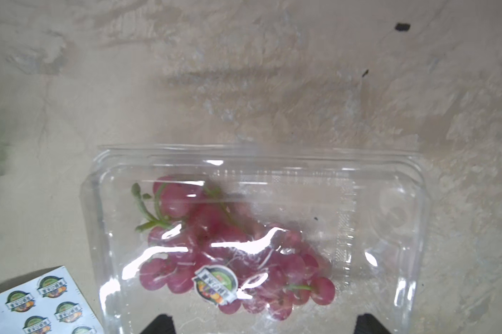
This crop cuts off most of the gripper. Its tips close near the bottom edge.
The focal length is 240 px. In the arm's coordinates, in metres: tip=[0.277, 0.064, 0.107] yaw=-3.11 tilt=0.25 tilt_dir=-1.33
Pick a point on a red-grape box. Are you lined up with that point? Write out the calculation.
Red-grape box: at (389, 242)
Spot straight below the gripper: (272, 239)
Error right in the picture ≈ 0.091 m
Error up in the picture ≈ -0.004 m
Picture right, in the arm's axes = (cos(yaw), sin(yaw)) = (cos(-3.11), sin(-3.11)) = (-1.000, -0.032)
Picture up, in the arm's axes = (-sin(yaw), cos(yaw)) = (0.032, -1.000)
Move = error right · picture right + error up · picture up = 0.091 · (-1.000, -0.032) + (-0.004) · (0.032, -1.000) = (-0.091, 0.001) m
Target = tip + move = (0.277, 0.064) + (-0.091, 0.001) = (0.186, 0.065) m
Distance to move = √((-0.091)² + 0.001²) = 0.091 m
Lined up (within 0.02 m)? 0.091 ≥ 0.02, so no
